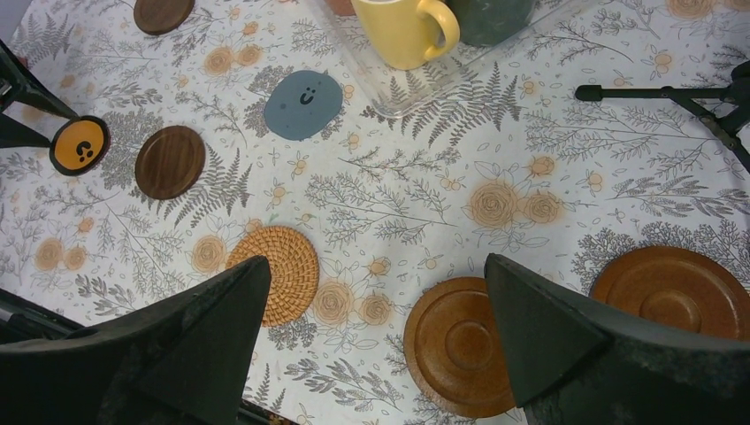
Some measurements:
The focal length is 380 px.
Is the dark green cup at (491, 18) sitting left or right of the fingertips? Easy: right.
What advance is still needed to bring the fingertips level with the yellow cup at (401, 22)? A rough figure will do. It's 251 millimetres.
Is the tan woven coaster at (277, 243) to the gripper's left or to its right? Pretty sure it's left.
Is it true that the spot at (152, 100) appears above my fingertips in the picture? Yes.
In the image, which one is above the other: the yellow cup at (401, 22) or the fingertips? In the image, the yellow cup at (401, 22) is above the fingertips.
